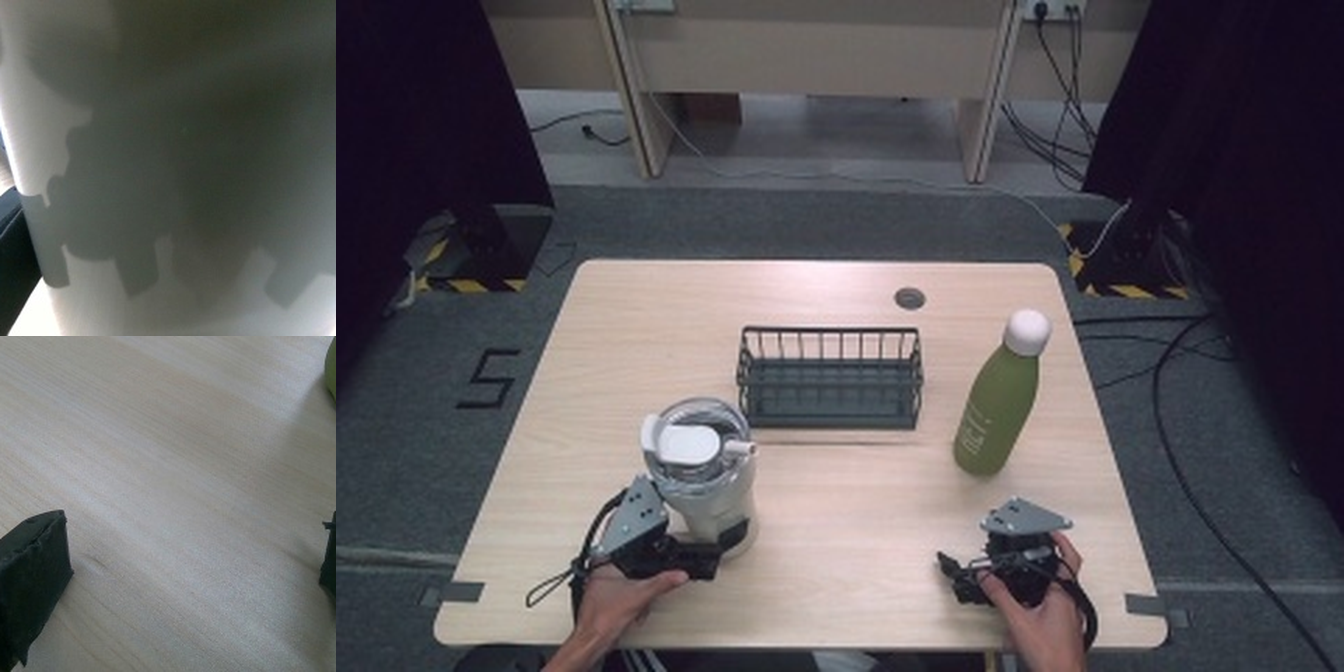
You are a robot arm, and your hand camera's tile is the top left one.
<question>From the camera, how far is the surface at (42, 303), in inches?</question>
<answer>It's 5 in away.</answer>
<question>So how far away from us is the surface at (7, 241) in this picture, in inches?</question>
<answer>About 3 in from the camera.</answer>
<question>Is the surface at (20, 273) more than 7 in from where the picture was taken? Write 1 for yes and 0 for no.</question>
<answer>0</answer>
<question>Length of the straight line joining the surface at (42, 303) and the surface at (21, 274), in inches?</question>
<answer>I get 3 in.</answer>
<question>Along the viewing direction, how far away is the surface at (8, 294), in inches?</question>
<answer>Approximately 3 in.</answer>
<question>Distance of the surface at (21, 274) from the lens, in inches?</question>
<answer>That's 3 in.</answer>
